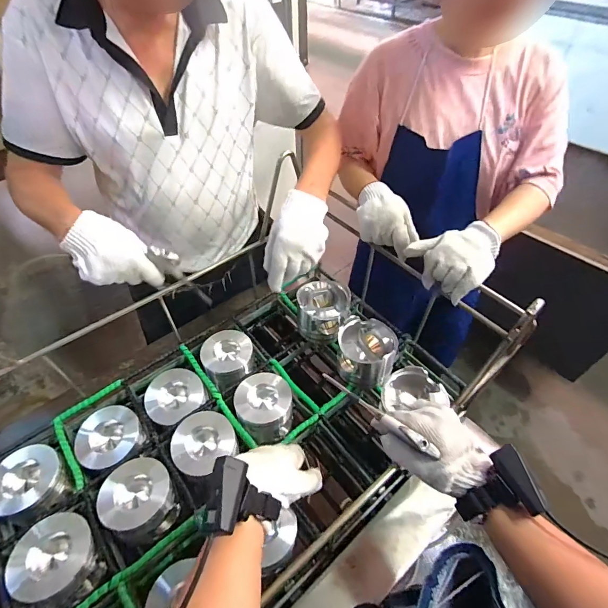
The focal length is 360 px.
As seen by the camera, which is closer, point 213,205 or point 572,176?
point 213,205

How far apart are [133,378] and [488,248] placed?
29.25 inches

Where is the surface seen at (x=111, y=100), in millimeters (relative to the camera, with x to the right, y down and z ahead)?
(-317, -335, 590)

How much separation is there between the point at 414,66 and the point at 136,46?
0.483m

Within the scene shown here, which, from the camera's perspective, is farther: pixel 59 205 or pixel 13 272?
pixel 13 272

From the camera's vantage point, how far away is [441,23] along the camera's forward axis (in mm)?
645

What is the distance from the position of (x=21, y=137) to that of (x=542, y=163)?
37.05 inches

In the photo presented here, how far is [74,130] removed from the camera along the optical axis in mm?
613

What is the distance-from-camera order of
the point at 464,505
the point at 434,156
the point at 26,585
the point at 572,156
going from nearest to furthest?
the point at 464,505 < the point at 26,585 < the point at 434,156 < the point at 572,156

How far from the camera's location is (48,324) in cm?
111.9

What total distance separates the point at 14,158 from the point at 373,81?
0.670 meters

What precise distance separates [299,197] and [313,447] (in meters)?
0.543

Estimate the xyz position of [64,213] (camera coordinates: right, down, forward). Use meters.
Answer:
(-0.378, -0.143, 0.566)

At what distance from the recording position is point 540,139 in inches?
26.74

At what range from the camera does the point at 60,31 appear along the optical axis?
1.765 feet

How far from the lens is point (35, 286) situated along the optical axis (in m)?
1.074

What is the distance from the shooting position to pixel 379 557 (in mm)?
590

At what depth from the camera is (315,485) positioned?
48.8 centimetres

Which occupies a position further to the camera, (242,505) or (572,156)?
(572,156)

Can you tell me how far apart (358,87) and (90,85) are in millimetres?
483

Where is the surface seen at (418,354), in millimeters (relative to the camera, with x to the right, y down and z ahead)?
(250, 109, 785)

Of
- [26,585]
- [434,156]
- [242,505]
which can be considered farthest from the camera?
[434,156]

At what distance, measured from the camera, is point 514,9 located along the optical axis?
569 mm
